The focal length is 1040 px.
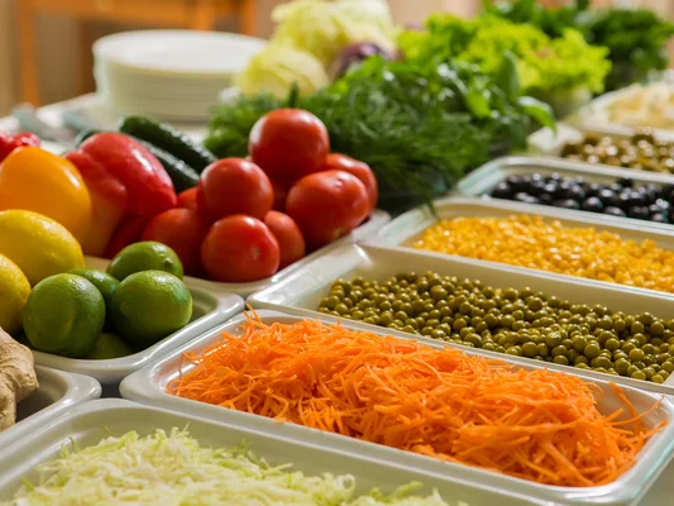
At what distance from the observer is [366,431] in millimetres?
1399

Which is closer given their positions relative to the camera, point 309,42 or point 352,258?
point 352,258

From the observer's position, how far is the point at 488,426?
132 cm

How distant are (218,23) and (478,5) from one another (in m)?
1.67

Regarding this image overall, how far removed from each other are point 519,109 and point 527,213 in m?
0.57

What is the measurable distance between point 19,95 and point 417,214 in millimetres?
4661

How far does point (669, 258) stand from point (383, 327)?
767mm

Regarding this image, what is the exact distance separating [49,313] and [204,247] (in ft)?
1.46

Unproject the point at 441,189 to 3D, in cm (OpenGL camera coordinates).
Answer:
(26, 16, -256)

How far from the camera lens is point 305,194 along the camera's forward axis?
84.3 inches

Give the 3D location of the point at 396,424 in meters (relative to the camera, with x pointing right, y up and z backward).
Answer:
(0.08, -0.23, -1.38)

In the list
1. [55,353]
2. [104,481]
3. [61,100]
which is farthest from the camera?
[61,100]

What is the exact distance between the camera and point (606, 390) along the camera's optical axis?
61.1 inches

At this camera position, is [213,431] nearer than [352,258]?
Yes

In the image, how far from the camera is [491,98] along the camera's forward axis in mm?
2868

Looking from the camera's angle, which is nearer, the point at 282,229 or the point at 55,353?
the point at 55,353

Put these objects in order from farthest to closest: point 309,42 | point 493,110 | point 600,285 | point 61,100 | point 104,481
point 61,100
point 309,42
point 493,110
point 600,285
point 104,481

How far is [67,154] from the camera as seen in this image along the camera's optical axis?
207cm

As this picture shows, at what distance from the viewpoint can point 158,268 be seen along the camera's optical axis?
69.9 inches

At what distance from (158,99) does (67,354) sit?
5.73ft

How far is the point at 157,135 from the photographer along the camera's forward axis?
236cm

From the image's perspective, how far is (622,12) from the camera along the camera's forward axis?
4.03 m

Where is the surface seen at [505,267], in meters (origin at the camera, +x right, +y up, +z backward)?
(0.34, -0.03, -2.10)
